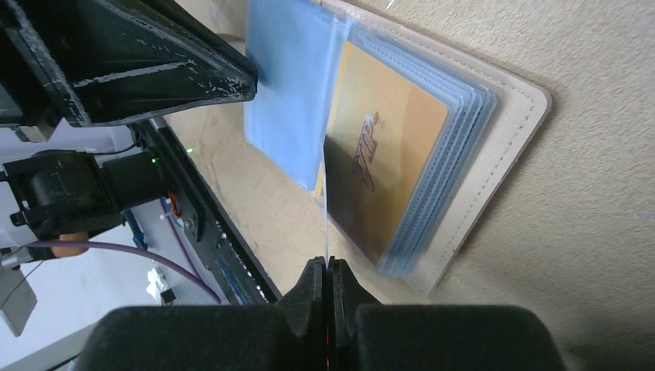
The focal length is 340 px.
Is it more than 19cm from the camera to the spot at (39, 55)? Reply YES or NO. NO
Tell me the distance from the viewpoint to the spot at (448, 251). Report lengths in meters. It's about 0.140m away.
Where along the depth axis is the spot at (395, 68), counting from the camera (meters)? The depth is 0.117m.
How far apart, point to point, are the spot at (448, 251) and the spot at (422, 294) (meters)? ~0.034m
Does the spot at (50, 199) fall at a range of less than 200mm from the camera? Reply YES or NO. NO
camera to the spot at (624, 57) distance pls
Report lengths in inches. It's 3.2in away.
